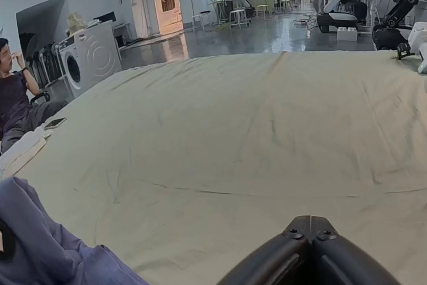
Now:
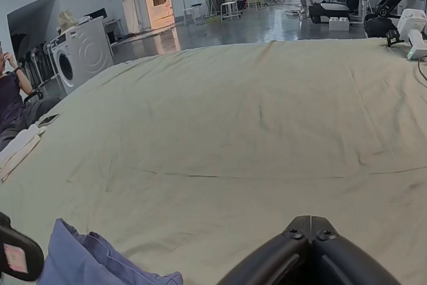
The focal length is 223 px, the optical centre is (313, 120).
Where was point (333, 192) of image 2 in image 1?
[348, 212]
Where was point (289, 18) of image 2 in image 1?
[297, 27]
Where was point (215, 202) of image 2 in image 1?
[228, 220]
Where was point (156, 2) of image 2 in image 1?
[165, 8]
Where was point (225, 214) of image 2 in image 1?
[239, 233]
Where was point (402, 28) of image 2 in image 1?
[413, 41]
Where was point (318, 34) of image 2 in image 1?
[326, 44]
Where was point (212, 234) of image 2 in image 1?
[225, 253]
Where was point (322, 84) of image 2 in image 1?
[334, 99]
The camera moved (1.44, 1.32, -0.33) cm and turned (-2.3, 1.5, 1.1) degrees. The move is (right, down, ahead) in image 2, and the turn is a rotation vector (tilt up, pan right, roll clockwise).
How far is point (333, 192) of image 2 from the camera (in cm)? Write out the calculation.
Same point in image 1: (348, 212)
Lens distortion: too large to triangulate
Depth by eye: about 28.3 cm
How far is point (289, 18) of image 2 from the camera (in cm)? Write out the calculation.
Same point in image 1: (297, 27)
Lens distortion: too large to triangulate
Depth by eye: about 438.0 cm
